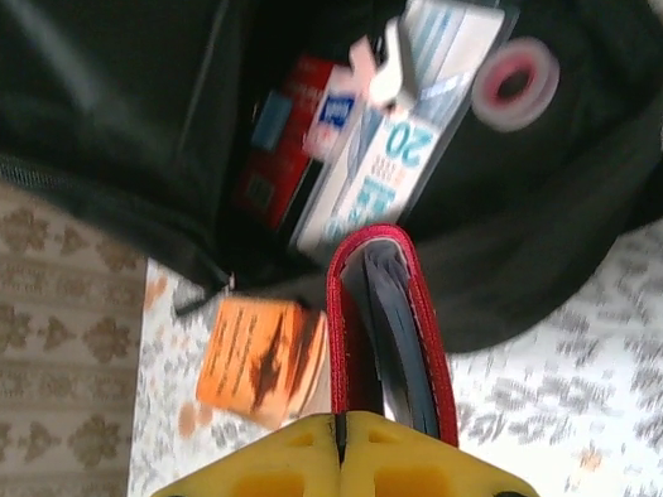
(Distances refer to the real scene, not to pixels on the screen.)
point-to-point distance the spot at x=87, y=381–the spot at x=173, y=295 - 19.6 centimeters
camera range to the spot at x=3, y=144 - 21.3 centimeters
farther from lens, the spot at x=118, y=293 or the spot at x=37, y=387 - The spot at x=118, y=293
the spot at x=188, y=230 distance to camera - 28.2 centimeters
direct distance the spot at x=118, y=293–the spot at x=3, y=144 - 59.3 centimeters
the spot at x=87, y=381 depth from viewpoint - 69.3 centimeters
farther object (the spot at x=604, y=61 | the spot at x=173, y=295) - The spot at x=173, y=295
